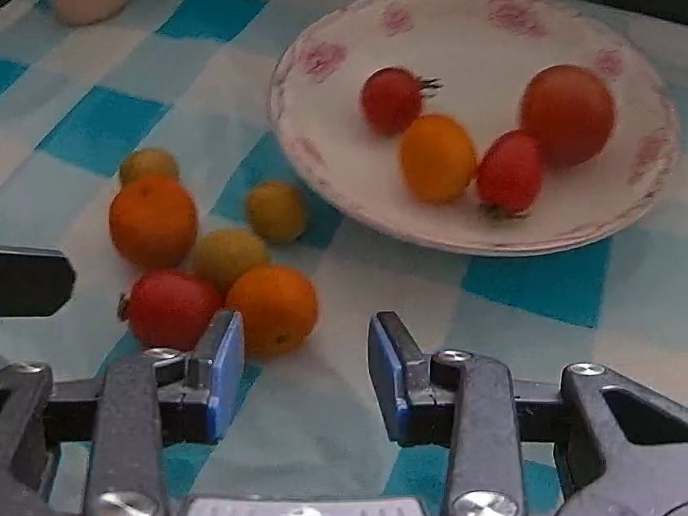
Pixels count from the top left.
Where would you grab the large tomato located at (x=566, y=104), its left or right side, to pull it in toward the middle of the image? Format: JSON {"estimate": "left"}
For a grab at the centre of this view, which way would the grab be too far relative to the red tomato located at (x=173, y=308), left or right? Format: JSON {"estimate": "right"}
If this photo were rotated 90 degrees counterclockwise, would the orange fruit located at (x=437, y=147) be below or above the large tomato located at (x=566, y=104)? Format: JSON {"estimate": "below"}
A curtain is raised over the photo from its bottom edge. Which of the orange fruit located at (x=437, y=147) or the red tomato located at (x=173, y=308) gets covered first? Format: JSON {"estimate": "the red tomato"}
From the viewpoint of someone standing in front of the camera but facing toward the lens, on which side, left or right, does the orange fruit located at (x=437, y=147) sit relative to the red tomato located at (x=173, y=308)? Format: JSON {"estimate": "left"}
